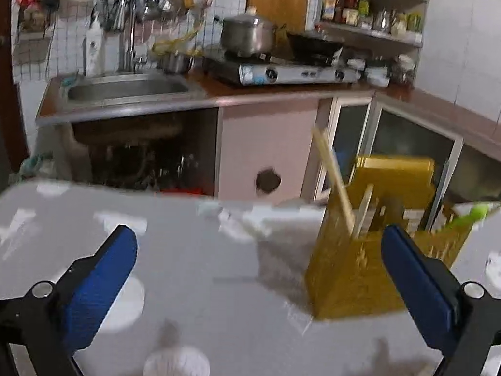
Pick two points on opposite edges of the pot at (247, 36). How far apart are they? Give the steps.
Physical span ≈ 24.8 cm
Opposite edges: (220, 41), (275, 26)
Span in the image = √((275 − 220)² + (41 − 26)²) = 57 px
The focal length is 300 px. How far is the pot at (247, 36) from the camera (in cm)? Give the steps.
Distance from the camera = focal length × physical span ÷ span in the image = 300 × 24.8 ÷ 57 = 130.5 cm
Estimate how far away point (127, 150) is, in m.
1.258
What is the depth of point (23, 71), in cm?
102.5
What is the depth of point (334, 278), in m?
0.262
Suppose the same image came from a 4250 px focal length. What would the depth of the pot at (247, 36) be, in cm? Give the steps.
Distance from the camera = focal length × physical span ÷ span in the image = 4250 × 24.8 ÷ 57 = 1849.1 cm
